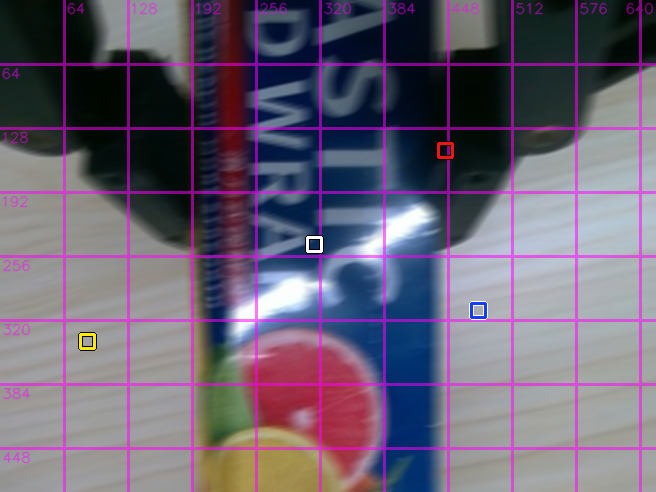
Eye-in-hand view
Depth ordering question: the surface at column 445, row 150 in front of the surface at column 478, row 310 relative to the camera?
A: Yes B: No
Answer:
A
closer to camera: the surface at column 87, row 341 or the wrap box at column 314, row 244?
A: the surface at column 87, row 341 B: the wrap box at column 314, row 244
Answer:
B
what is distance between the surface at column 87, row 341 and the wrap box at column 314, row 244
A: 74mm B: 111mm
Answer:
B
